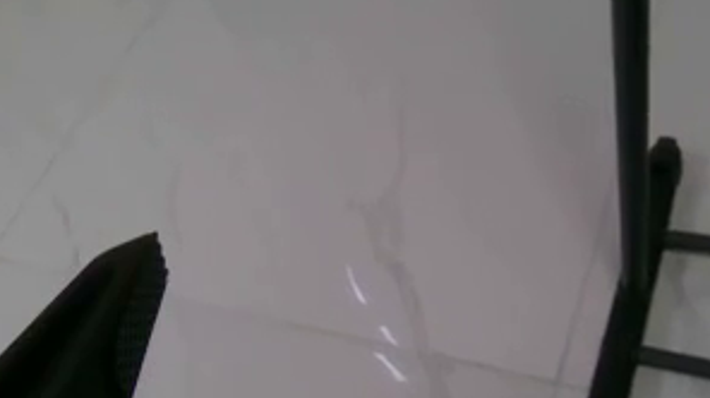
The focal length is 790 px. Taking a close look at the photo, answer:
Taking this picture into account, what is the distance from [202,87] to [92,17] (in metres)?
0.300

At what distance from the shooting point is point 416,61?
3.573ft

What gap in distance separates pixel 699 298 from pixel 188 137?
0.696 m

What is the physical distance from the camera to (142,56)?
1.247m

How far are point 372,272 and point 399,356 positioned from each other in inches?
4.49

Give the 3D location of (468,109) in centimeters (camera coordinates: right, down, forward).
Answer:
(14.7, -11.3, 101.3)

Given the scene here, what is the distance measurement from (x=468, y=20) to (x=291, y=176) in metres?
0.333

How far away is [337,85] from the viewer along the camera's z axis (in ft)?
3.609

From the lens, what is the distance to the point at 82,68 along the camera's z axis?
1265mm

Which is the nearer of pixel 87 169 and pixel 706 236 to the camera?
pixel 706 236

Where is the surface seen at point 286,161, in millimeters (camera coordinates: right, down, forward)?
(-87, -46, 1044)

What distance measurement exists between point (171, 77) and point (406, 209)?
458 mm

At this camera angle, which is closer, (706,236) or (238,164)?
(706,236)

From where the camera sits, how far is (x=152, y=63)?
1229 millimetres

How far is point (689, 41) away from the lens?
3.234ft

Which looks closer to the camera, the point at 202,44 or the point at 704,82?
the point at 704,82

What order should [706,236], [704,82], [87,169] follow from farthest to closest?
[87,169] > [704,82] > [706,236]

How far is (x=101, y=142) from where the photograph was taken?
45.55 inches

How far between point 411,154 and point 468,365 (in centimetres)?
30.0

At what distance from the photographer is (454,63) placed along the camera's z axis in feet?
3.502

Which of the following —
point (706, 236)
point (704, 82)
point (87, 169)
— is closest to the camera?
point (706, 236)

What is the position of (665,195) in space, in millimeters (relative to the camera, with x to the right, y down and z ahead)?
(337, -3, 836)

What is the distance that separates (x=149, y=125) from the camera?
1.152 m
